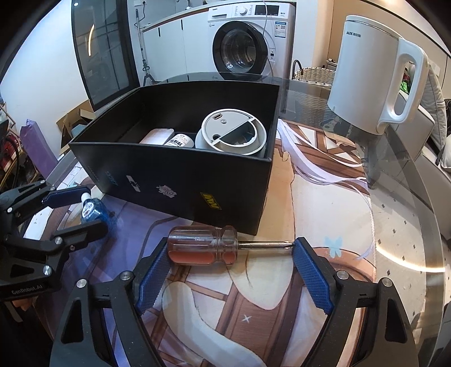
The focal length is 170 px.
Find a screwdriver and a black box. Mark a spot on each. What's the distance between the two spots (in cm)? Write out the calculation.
Screwdriver: pixel (214, 248), depth ~ 9.8 cm
Black box: pixel (181, 181), depth ~ 9.7 cm
Gap across the image ~ 4.4 cm
Depth gap = 9.8 - 9.7 = 0.1 cm
Total distance = sqrt(gap across the image**2 + depth gap**2) = sqrt(4.4**2 + 0.1**2) = 4.4 cm
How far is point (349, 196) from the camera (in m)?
0.149
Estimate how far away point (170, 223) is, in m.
0.136
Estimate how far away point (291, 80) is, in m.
0.400
